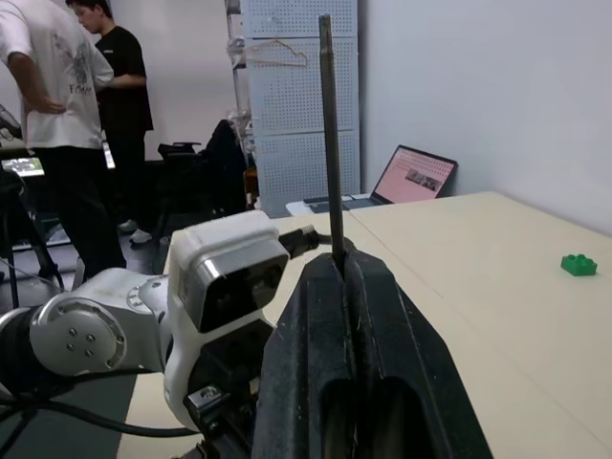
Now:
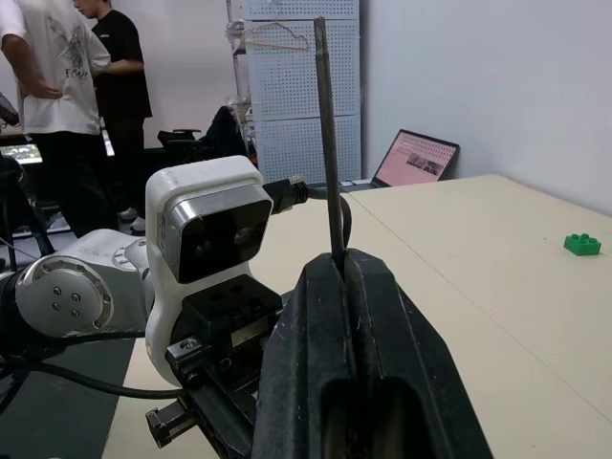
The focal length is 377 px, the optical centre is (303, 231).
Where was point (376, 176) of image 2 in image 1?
[375, 191]
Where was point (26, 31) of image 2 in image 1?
[31, 48]
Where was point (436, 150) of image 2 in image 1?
[434, 166]
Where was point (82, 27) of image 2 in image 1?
[87, 44]
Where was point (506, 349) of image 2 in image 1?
[504, 373]
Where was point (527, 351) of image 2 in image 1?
[524, 375]
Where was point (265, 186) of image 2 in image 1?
moved
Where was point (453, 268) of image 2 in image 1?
[452, 288]
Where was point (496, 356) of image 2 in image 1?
[494, 380]
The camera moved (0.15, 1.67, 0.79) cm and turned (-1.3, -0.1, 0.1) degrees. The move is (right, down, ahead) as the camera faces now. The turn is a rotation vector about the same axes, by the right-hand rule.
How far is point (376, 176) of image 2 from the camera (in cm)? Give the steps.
Same point in image 1: (375, 191)
Lens distortion: small
Without the rotation = (375, 191) rotated by (1.3, 0.1, -0.1) degrees = (376, 182)
Parallax in y = 182 - 176 = 6 px, too small to triangulate
Estimated depth: about 110.5 cm
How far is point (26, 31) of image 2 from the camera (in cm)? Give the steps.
Same point in image 1: (31, 48)
Lens distortion: small
Without the rotation = (31, 48) rotated by (1.3, 0.1, -0.1) degrees = (29, 38)
Parallax in y = 38 - 31 = 7 px, too small to triangulate
Estimated depth: about 104.8 cm
